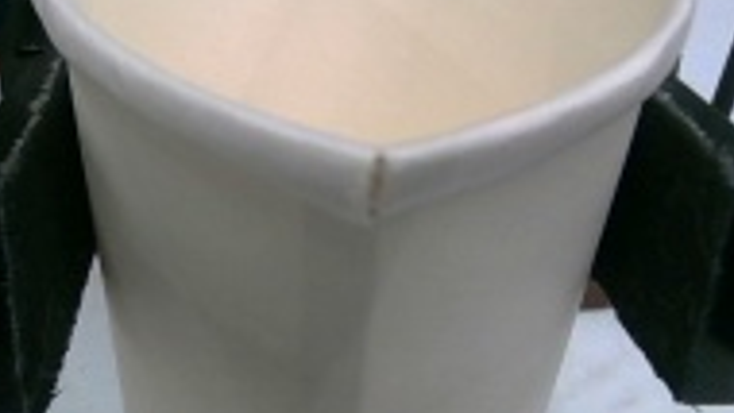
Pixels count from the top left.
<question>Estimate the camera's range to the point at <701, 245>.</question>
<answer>It's about 8.2cm away.</answer>
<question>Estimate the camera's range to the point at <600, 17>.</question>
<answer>It's about 9.1cm away.</answer>
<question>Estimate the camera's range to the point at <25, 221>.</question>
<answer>It's about 7.4cm away.</answer>
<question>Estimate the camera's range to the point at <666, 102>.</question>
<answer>It's about 8.8cm away.</answer>
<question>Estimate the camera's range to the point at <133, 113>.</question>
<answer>It's about 6.2cm away.</answer>
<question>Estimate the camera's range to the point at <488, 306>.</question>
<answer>It's about 7.2cm away.</answer>
